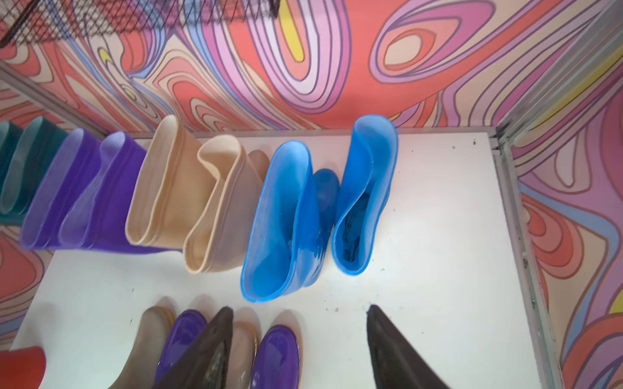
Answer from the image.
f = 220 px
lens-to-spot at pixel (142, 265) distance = 54.8 cm
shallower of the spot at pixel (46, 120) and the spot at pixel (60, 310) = The spot at pixel (46, 120)
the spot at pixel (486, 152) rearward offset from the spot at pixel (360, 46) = 7.3 cm
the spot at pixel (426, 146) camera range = 50.7 cm
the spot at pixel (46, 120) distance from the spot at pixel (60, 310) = 45.9 cm
